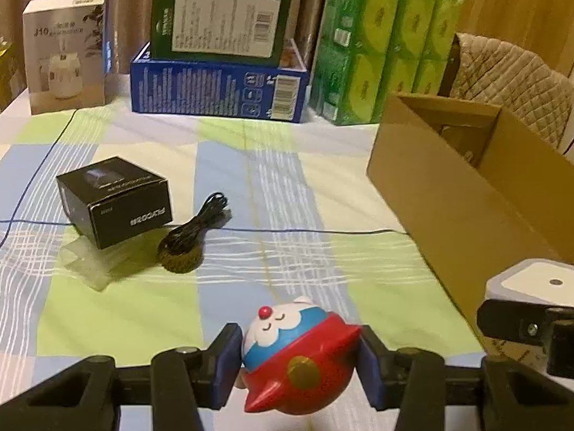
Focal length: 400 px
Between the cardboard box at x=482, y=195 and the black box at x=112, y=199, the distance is 32.7 centimetres.
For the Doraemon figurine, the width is 3.9 centimetres.
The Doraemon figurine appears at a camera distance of 13.1 centimetres.
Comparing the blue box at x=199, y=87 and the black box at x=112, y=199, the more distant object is the blue box.
